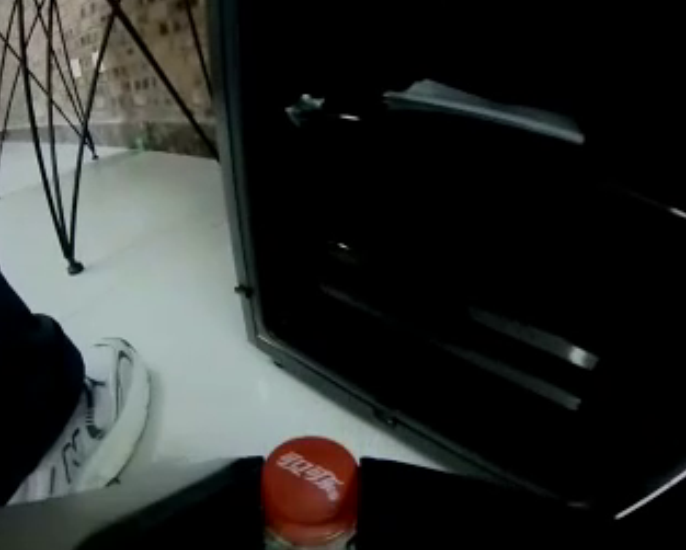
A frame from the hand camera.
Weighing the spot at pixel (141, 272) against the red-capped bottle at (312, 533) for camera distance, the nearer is the red-capped bottle at (312, 533).
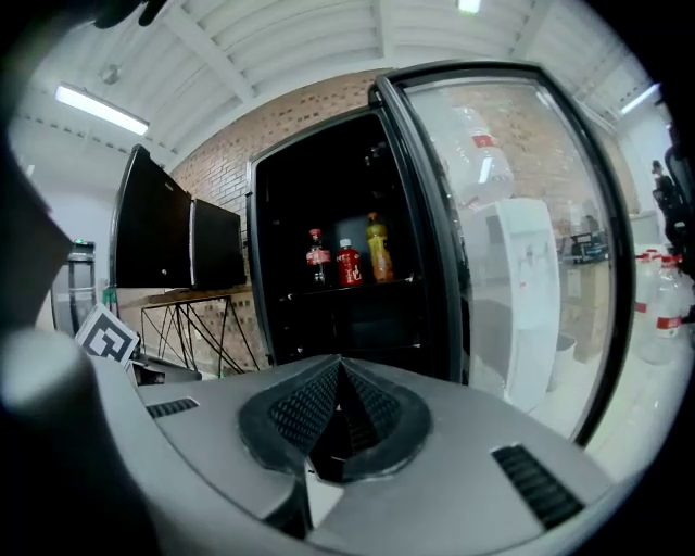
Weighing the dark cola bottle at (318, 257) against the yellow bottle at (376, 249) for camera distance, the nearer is the dark cola bottle.
